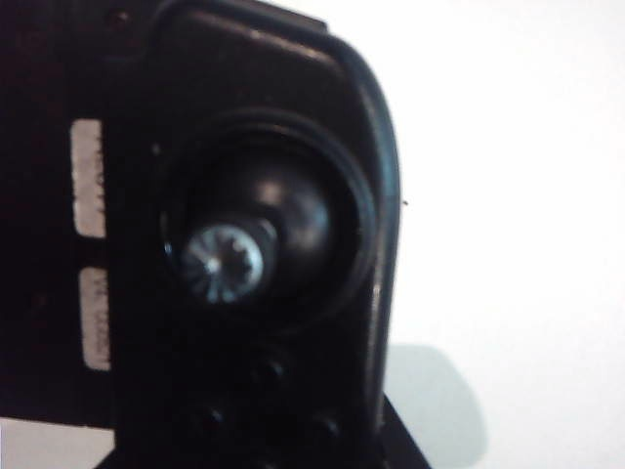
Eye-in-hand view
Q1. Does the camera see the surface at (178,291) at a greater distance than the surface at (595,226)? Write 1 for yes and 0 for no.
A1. 0

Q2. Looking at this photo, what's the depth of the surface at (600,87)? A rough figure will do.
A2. 9 centimeters.

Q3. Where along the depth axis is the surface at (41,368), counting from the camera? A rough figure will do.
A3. 9 centimeters.

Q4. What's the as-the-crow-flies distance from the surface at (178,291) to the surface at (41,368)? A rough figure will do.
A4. 4 centimeters.

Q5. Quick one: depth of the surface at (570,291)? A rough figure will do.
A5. 11 centimeters.

